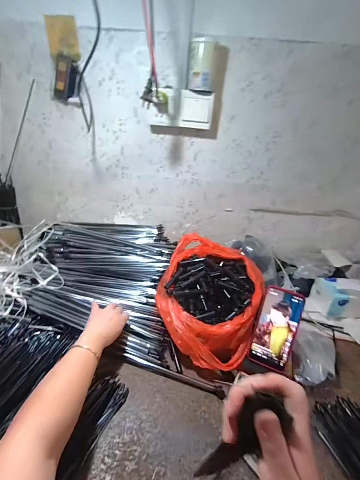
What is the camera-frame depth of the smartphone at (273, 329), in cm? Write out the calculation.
Opposite edges: (288, 290), (266, 367)
Actual size across the line of sight ≈ 16.8 cm
Apparent size = sqrt((288 - 266)^2 + (367 - 290)^2) = 80 px
Focal length ≈ 230 px
Distance from the camera = focal length * actual size / apparent size = 230 * 16.8 / 80 = 48.3 cm
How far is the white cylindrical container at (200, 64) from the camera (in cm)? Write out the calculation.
Opposite edges: (203, 37), (198, 90)
Actual size across the line of sight ≈ 13.0 cm
Apparent size = sqrt((203 - 198)^2 + (90 - 37)^2) = 53 px
Distance from the camera = focal length * actual size / apparent size = 230 * 13.0 / 53 = 56.4 cm
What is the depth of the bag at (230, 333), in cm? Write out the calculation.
Opposite edges: (238, 250), (194, 364)
Actual size across the line of sight ≈ 30.3 cm
Apparent size = sqrt((238 - 194)^2 + (364 - 250)^2) = 122 px
Distance from the camera = focal length * actual size / apparent size = 230 * 30.3 / 122 = 57.1 cm
